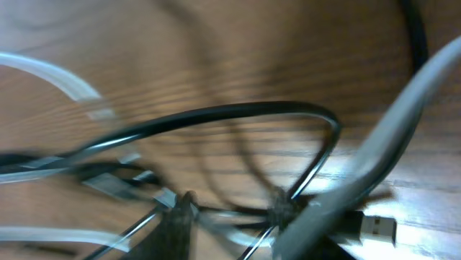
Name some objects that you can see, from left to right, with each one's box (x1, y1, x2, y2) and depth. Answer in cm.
white cable: [0, 226, 130, 252]; 25.1 cm
white cable: [0, 52, 140, 163]; 22.4 cm
black cable: [68, 161, 163, 186]; 24.6 cm
black cable: [83, 207, 163, 260]; 21.3 cm
white cable: [154, 188, 274, 247]; 18.7 cm
black cable: [199, 206, 268, 217]; 14.9 cm
white cable: [274, 36, 461, 260]; 9.4 cm
black cable: [274, 0, 429, 254]; 11.1 cm
USB connector: [330, 211, 397, 245]; 10.2 cm

